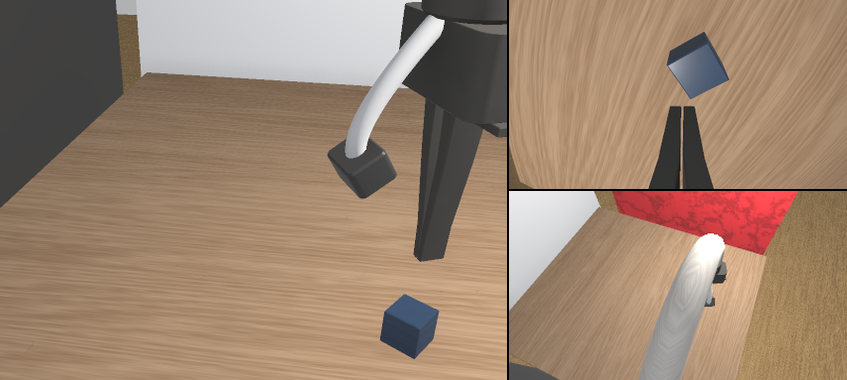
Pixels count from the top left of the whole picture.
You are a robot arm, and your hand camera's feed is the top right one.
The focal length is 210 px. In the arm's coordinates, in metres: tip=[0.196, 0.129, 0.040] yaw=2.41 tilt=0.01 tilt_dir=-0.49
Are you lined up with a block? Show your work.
Block: at (697, 66)
Where the gripper would land: (683, 70)
Gap right in the image ≈ 0.009 m
Gap up in the image ≈ 0.003 m
Image right, in the arm's axes = (cos(yaw), sin(yaw)) = (cos(2.41), sin(2.41)) = (-0.744, 0.668)
Image up, in the arm's axes = (-sin(yaw), cos(yaw)) = (-0.668, -0.744)
Move = gap right × image right + gap up × image up = 0.009 × (-0.744, 0.668) + 0.003 × (-0.668, -0.744) = (-0.009, 0.004) m
Target = tip + move = (0.196, 0.129) + (-0.009, 0.004) = (0.187, 0.133) m
Distance to move = √((-0.009)² + 0.004²) = 0.010 m
Lined up (within 0.02 m)? 0.010 < 0.02, so yes
